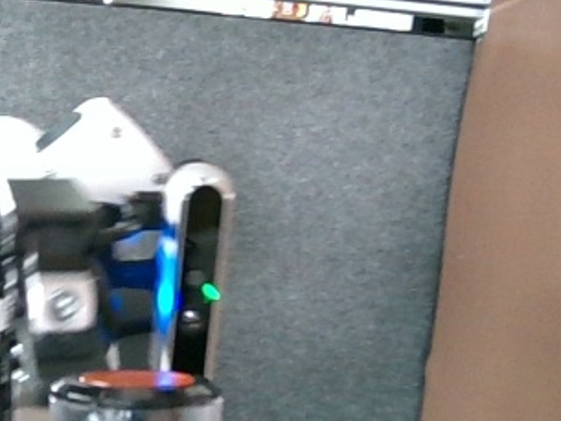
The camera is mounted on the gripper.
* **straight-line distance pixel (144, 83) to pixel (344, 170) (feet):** 1.4
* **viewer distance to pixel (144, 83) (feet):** 4.7
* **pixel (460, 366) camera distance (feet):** 4.2
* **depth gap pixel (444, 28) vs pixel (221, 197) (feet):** 3.9
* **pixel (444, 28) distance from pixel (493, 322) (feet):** 2.0
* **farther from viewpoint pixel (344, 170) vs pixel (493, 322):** pixel (344, 170)
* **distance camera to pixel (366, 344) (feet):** 4.8
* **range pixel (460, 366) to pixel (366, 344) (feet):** 0.7
